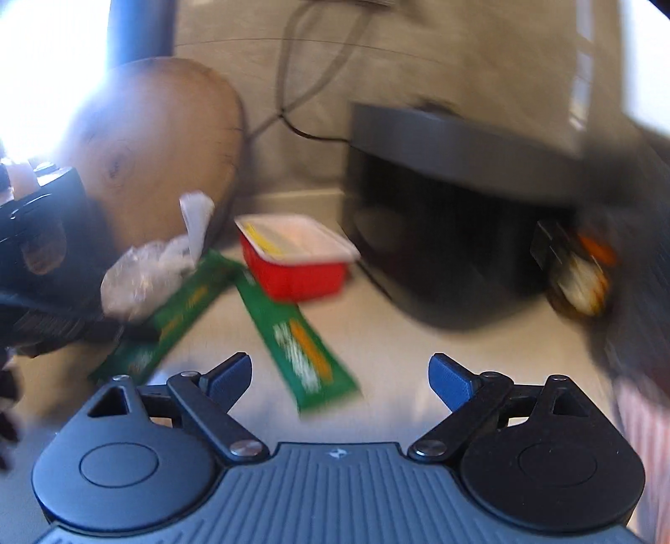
The picture puts pixel [113, 300] at a depth of 27.7 cm.
Comparing pixel [417, 344] with pixel [194, 148], the nearer to the camera is pixel [417, 344].
Comparing how far pixel [359, 177] and pixel [320, 391] are from the camera, the farther is pixel [359, 177].
The picture puts pixel [503, 211] at a depth of 24.7 cm.
The distance separating pixel [503, 211] and pixel [113, 300] is roughly 40.4 cm.
Pixel [371, 121] sits 33.6 cm from the camera.
Pixel [417, 344] and pixel [359, 177] sit about 22.3 cm from each other.
